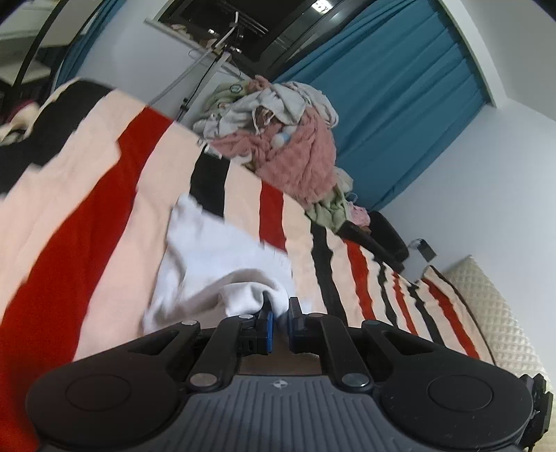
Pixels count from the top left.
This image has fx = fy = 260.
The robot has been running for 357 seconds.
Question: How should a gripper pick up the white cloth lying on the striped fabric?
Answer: Pinch a raised fold and lift gently

Question: As seen in the photo, which lies farther from the camera: the point at x=487, y=313 or the striped blanket at x=87, y=194?
Answer: point at x=487, y=313

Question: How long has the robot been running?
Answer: The robot has been running for 357 seconds.

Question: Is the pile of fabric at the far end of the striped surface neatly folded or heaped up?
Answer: Heaped up

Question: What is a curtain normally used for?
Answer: It is used to cover a window or opening to block light or give privacy.

Question: what depth is the point at x=386, y=236 at
In meters, please. No need to be exact. Number only.
Answer: 2.0

